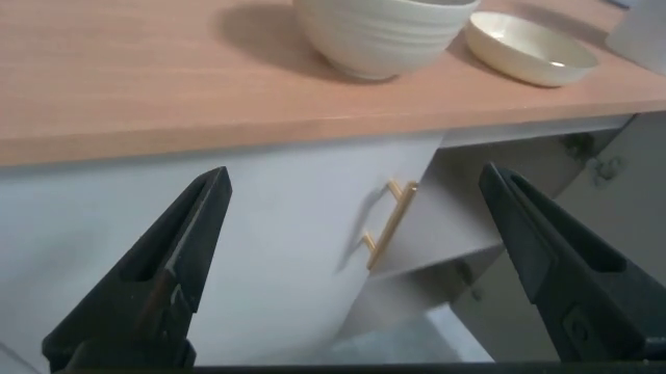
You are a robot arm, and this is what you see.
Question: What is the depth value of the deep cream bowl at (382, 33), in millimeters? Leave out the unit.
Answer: 217

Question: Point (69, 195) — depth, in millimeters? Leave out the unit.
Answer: 206

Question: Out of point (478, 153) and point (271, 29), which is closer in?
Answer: point (271, 29)

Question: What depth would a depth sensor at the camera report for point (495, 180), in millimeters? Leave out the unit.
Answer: 115

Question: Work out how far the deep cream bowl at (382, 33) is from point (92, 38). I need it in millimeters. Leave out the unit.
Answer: 175

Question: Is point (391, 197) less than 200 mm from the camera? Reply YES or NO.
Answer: NO

